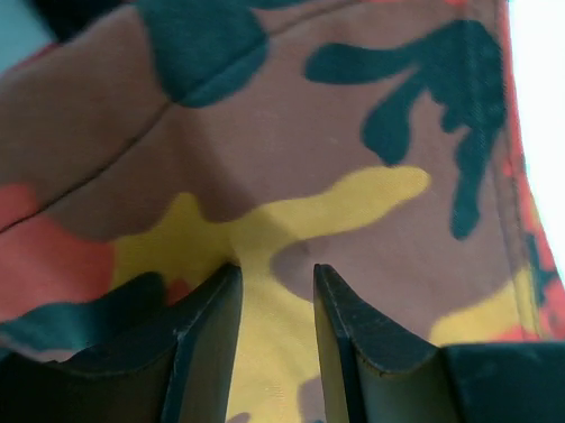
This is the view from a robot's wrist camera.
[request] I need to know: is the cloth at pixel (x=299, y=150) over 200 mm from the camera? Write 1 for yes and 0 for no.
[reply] 0
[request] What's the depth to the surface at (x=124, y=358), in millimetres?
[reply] 70 mm
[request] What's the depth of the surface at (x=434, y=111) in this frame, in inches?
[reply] 6.3 in
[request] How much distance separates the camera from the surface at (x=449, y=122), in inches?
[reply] 6.4 in
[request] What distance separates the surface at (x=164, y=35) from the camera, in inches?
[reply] 4.9 in
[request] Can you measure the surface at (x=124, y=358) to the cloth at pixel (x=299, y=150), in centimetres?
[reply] 9.5 cm
